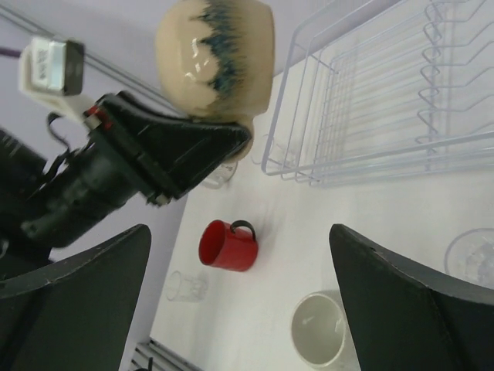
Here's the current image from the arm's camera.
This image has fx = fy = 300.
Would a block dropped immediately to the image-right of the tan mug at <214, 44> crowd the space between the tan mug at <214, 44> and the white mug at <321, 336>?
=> yes
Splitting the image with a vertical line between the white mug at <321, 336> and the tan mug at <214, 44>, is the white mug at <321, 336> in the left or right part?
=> right
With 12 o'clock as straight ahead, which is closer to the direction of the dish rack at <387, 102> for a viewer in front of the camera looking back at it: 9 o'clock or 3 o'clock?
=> 9 o'clock
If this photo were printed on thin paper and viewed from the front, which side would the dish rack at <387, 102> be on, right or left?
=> right
